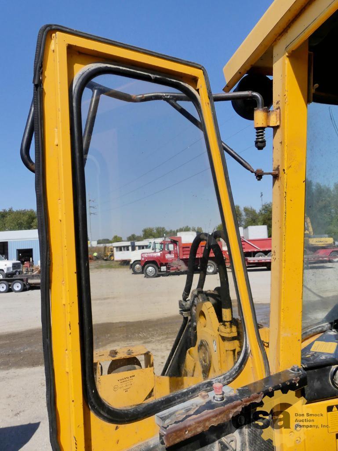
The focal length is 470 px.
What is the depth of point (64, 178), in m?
1.90
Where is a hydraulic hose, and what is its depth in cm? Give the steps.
Pixel: (203, 267)
Opposite edges: (201, 233), (223, 321)
Apparent span = sqrt((223 - 201)^2 + (321 - 233)^2) = 91 px
Actual span: about 50.0 cm
Depth = focal length * actual span / apparent span = 470 * 50.0 / 91 = 258.2 cm
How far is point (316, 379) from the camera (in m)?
2.35
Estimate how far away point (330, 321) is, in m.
2.85
